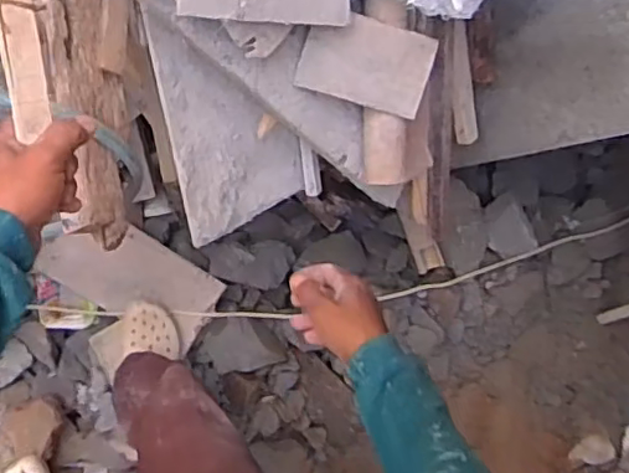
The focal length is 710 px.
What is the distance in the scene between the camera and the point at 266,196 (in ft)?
3.397

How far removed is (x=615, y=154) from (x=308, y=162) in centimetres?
81.5

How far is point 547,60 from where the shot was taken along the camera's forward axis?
0.994 m

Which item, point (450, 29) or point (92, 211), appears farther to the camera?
point (450, 29)

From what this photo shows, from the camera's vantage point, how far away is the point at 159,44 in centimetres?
85.8

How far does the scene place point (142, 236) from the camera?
132.1 centimetres

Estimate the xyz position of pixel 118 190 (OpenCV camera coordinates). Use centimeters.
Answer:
(-23.6, -5.5, 81.7)

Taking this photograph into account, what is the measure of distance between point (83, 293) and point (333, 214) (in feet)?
1.663

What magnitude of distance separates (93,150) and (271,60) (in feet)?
0.818

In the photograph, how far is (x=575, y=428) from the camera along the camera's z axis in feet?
4.892

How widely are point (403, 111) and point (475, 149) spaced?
0.798ft

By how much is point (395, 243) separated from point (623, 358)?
1.815 feet

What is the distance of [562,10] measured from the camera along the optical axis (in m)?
0.934

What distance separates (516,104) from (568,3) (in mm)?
182

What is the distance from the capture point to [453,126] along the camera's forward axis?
1.128 metres

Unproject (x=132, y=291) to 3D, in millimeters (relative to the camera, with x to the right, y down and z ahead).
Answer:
(-358, 105, 1337)

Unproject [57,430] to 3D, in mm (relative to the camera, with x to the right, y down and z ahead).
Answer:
(-496, 371, 1309)

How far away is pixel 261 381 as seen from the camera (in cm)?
136.2

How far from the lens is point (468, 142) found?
1147mm
